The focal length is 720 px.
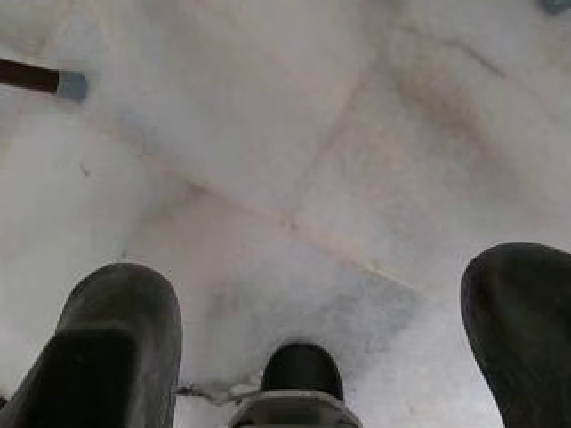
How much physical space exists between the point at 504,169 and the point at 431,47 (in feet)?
0.410

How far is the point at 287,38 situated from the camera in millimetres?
662

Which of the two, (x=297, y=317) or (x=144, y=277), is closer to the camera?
(x=144, y=277)

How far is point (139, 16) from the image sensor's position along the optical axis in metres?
0.672

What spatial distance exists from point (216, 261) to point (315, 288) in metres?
0.092

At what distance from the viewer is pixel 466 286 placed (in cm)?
10.4

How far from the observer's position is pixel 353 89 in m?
0.653

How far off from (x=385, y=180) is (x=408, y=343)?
0.144 m

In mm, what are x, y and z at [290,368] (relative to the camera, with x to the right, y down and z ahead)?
(5, 130, 597)

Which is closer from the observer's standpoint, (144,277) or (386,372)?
(144,277)

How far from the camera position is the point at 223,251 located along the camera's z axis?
64.3 cm

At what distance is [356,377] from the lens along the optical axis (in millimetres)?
622

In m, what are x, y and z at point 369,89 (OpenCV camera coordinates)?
(0.073, -0.109, 0.652)

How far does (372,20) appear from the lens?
660mm

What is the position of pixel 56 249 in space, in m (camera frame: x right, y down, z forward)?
(-0.210, 0.033, 0.650)

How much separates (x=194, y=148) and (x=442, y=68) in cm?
22.8

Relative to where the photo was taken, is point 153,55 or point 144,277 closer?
point 144,277

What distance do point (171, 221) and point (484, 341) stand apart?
567 millimetres

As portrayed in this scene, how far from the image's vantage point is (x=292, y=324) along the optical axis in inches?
24.83

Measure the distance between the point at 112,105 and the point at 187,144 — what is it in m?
0.079

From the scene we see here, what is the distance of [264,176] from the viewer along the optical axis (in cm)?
64.9
